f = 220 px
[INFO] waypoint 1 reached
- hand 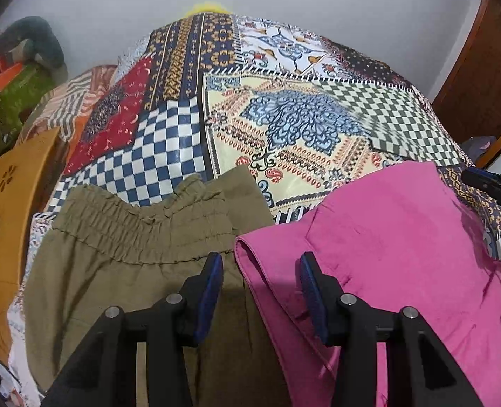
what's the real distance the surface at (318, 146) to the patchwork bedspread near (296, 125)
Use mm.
34
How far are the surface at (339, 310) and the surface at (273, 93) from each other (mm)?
259
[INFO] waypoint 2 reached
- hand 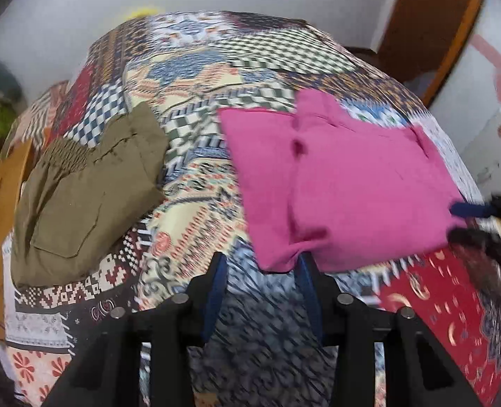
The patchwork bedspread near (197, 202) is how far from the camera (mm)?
158
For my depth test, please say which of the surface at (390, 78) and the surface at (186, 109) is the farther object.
surface at (390, 78)
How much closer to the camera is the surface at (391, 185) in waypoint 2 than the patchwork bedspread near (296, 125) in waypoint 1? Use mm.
76
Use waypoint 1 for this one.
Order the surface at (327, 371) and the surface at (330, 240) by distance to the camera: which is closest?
surface at (327, 371)
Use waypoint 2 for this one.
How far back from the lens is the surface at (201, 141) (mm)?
182
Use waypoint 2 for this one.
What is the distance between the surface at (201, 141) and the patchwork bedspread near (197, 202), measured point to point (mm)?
59
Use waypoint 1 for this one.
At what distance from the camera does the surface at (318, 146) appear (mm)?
195
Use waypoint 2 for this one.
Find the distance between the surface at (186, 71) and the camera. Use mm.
266
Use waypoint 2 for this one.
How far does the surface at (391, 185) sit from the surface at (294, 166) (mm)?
76
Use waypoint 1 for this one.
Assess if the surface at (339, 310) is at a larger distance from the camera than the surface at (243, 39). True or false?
false
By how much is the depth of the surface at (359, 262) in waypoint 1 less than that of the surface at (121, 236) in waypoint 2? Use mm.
36
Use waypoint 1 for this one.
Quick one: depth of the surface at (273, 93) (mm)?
252
